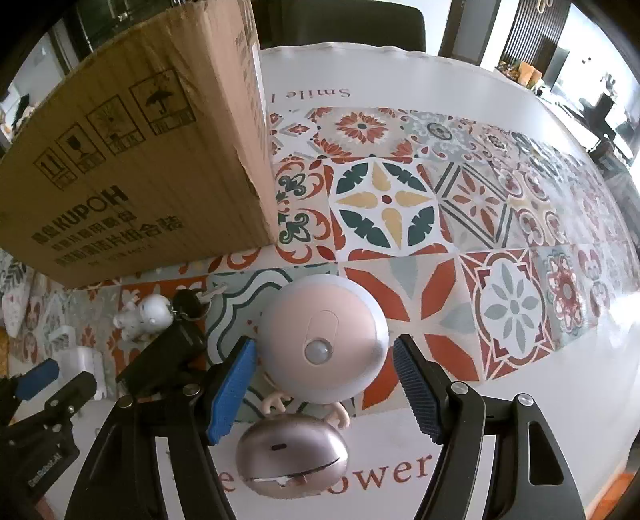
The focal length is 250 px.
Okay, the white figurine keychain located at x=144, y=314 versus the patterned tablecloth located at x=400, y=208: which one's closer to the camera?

The white figurine keychain.

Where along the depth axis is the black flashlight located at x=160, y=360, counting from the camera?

11.4 cm.

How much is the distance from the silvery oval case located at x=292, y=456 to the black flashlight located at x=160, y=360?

9.1 cm.

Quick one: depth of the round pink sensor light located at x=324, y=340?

11.5 cm.

